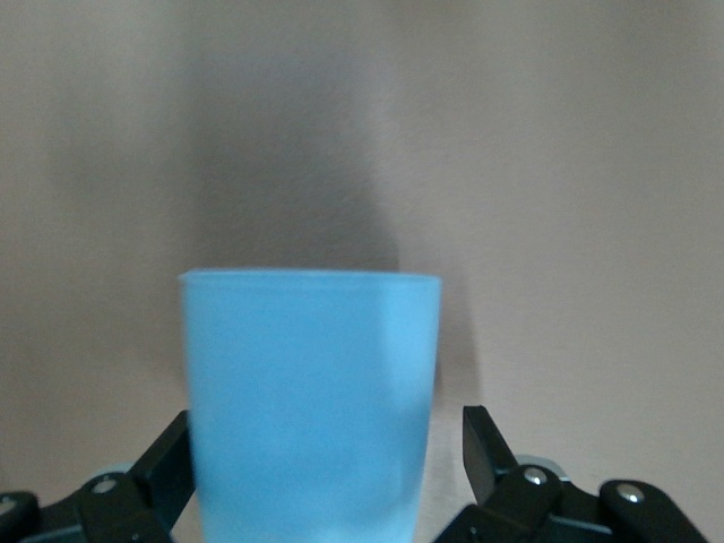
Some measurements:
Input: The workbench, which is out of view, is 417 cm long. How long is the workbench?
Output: The workbench is 417 cm long.
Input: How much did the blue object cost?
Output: Can't tell from the photo.
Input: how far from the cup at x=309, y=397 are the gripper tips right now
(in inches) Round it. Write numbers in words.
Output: two inches
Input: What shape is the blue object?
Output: It is a round, tapered shape that gets narrower toward the bottom.
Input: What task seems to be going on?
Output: Gripping or picking up a cup.
